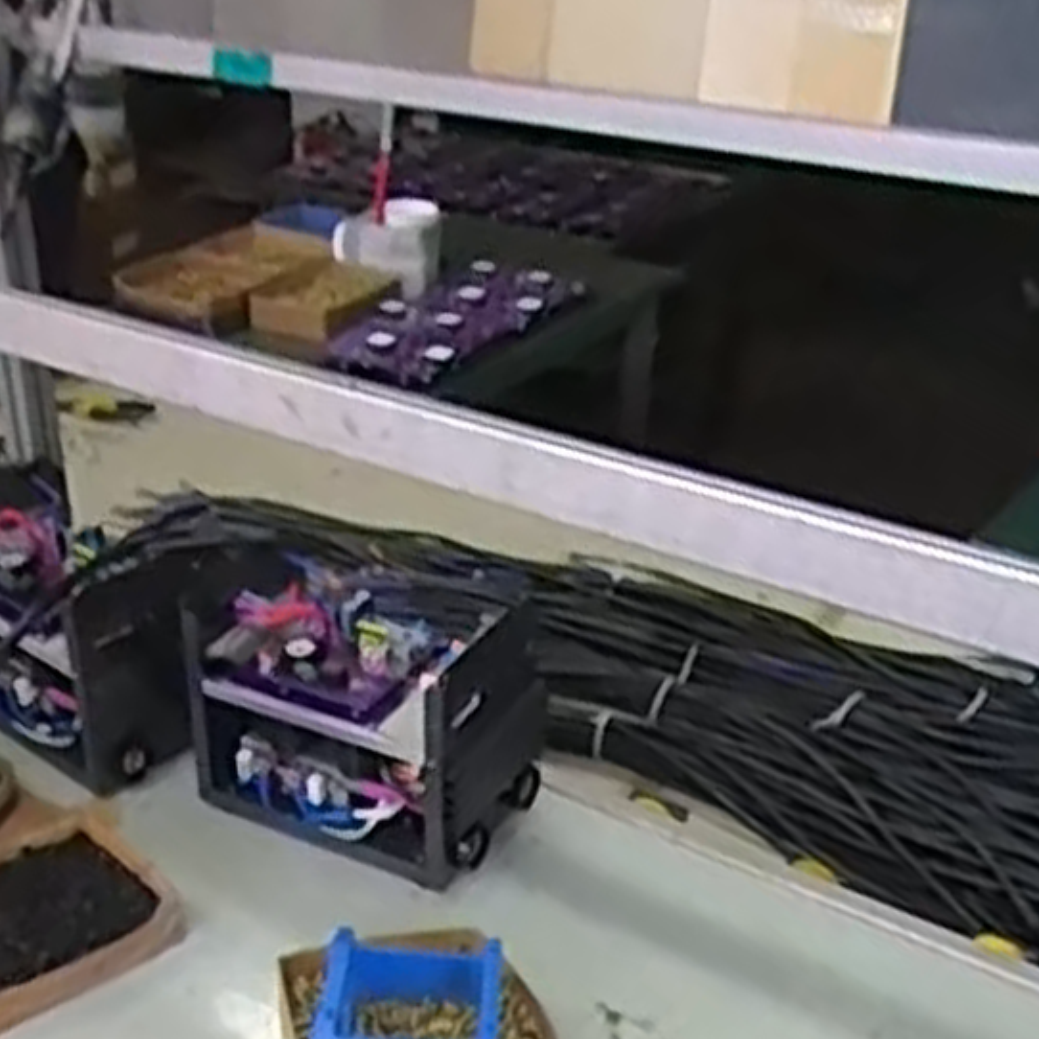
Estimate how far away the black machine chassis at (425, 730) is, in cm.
120.2
